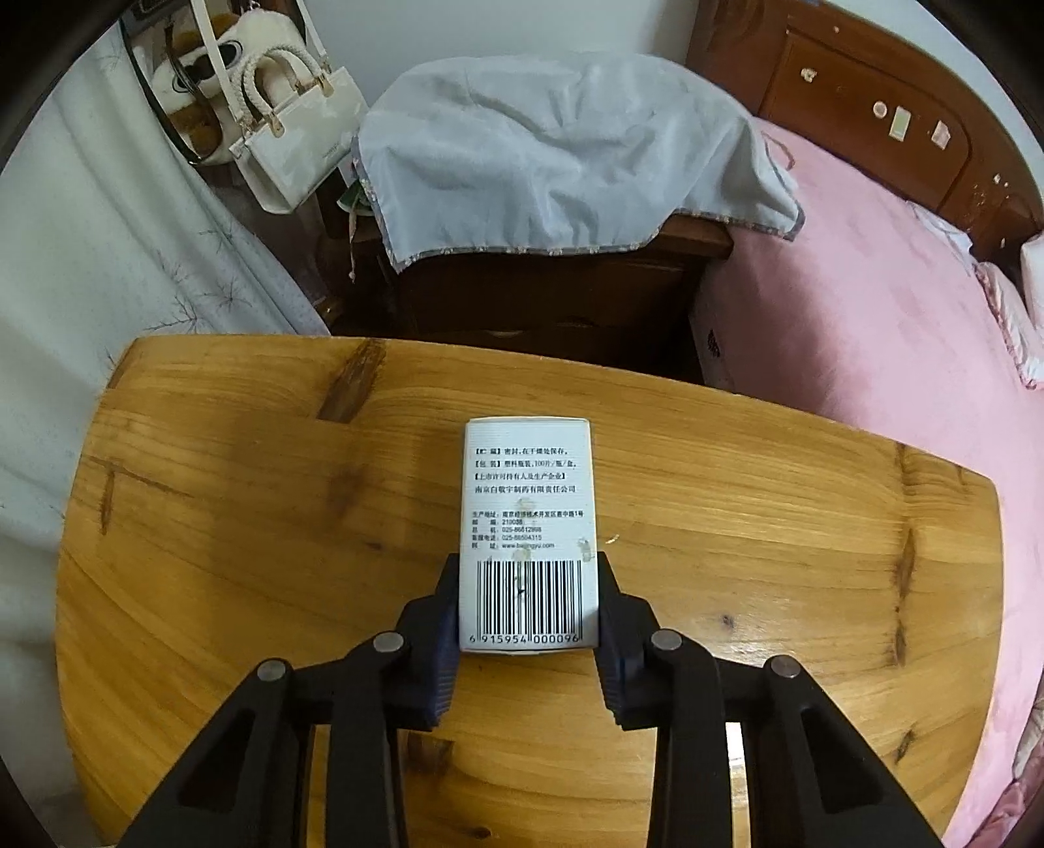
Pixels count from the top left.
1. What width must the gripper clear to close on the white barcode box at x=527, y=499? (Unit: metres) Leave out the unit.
0.034
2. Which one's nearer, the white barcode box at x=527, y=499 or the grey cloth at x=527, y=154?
white barcode box
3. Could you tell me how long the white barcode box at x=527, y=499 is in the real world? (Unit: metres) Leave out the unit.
0.062
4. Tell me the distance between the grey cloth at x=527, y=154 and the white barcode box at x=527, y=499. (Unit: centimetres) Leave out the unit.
42.1
